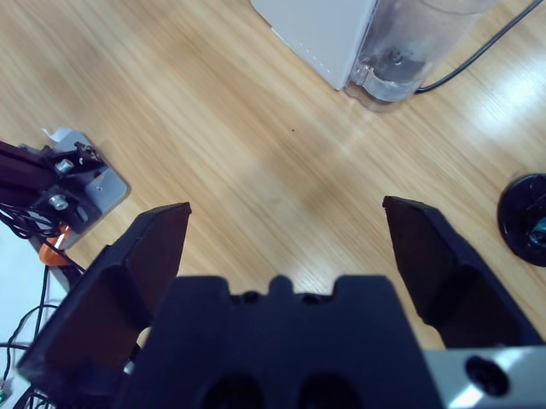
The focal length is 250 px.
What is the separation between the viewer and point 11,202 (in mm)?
235

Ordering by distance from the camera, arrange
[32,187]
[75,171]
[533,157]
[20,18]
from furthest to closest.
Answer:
[20,18]
[533,157]
[75,171]
[32,187]

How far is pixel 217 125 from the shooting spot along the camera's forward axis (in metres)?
0.316

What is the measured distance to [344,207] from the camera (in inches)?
11.87

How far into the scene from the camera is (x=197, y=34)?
331mm

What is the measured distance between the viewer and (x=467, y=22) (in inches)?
7.12

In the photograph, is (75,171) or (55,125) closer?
(75,171)

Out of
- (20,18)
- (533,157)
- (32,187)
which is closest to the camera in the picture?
(32,187)

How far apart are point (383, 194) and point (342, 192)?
0.160 feet

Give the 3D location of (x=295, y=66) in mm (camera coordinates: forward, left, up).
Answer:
(324, -20, 193)

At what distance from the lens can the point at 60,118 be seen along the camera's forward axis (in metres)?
0.321

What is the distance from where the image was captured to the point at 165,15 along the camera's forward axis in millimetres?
335

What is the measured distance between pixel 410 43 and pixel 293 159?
0.156 metres

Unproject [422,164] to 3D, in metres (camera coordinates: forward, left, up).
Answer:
(0.306, -0.172, 0.064)

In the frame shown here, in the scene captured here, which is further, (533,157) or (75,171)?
(533,157)

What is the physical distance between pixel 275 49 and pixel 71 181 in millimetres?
292

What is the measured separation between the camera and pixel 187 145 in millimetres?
314

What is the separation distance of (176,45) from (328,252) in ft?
1.084

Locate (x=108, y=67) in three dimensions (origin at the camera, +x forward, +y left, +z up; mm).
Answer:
(328, 225, 196)

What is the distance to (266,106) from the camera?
31.8 cm

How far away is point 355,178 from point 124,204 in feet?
0.919

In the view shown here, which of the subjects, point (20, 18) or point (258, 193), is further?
point (20, 18)

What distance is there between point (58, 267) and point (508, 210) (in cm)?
53.8
